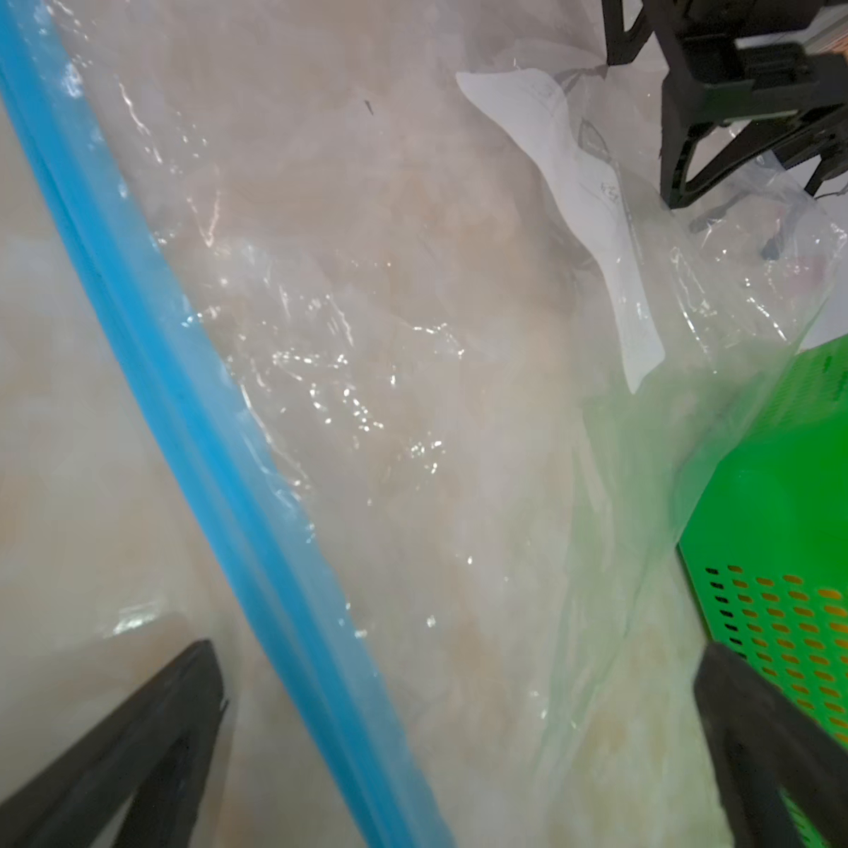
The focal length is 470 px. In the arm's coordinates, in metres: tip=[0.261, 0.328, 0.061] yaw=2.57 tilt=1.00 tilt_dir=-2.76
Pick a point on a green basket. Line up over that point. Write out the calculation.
Green basket: at (798, 557)
Where the gripper would land: (351, 645)
Error right in the image ~ 0.172 m
Error up in the image ~ 0.024 m
Image right, in the arm's axes = (cos(yaw), sin(yaw)) = (cos(2.57), sin(2.57)) = (-0.841, 0.541)
Image up, in the arm's axes = (-sin(yaw), cos(yaw)) = (-0.541, -0.841)
Move = error right * image right + error up * image up = 0.172 * (-0.841, 0.541) + 0.024 * (-0.541, -0.841) = (-0.158, 0.073) m
New position = tip + move = (0.261, 0.328) + (-0.158, 0.073) = (0.103, 0.401) m
Distance to move = sqrt((-0.158)**2 + 0.073**2) = 0.174 m
Lined up already (within 0.02 m)? 0.174 >= 0.02, so no
